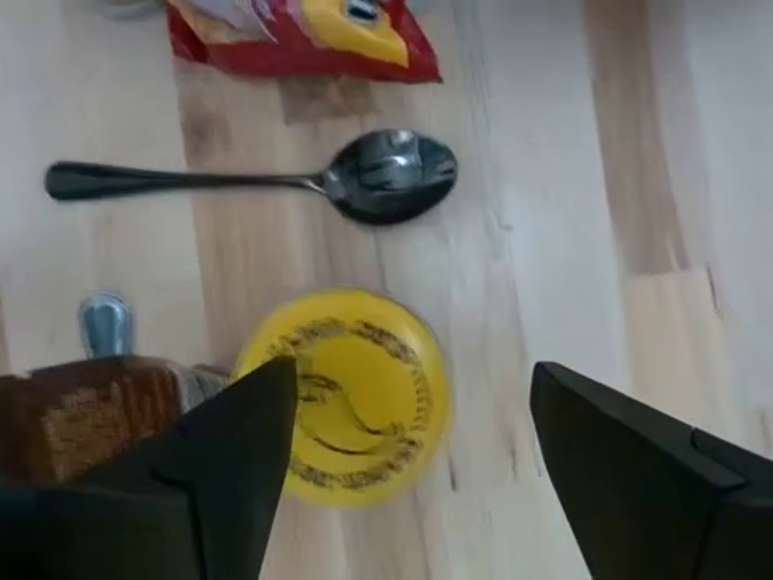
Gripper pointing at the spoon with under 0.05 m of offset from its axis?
Yes
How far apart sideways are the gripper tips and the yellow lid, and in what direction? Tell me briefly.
It's 0.016 m left.
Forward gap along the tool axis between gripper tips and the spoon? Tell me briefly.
Estimated 0.109 m.
